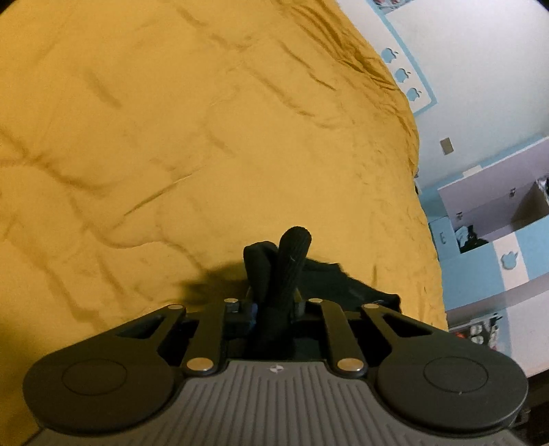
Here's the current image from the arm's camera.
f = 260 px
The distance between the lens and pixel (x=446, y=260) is 158 centimetres.
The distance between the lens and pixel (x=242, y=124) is 30 centimetres.
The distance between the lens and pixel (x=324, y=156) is 45 centimetres.
